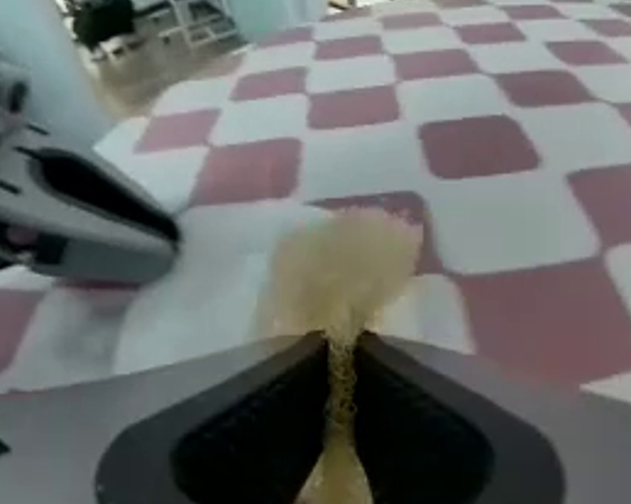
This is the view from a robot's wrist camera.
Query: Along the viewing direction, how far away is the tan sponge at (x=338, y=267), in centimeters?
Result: The depth is 11.8 centimeters.
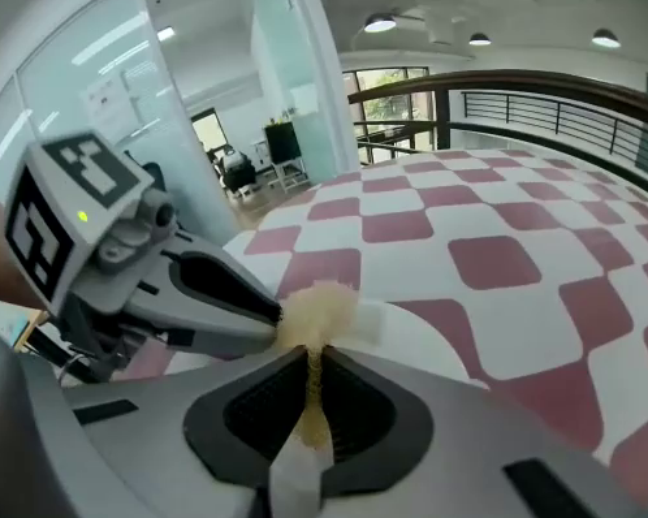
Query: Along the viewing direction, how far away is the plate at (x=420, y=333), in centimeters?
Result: The depth is 12.5 centimeters.
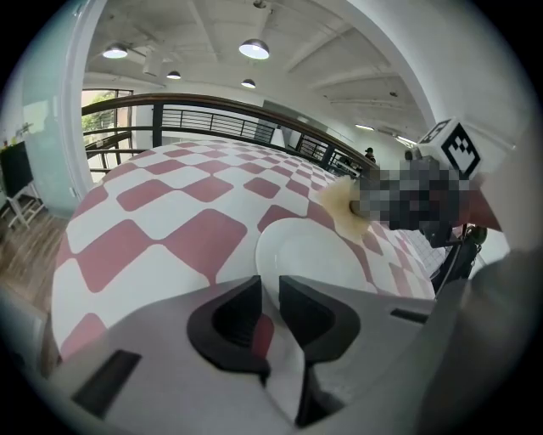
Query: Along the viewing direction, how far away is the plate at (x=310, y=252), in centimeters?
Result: The depth is 16.1 centimeters.
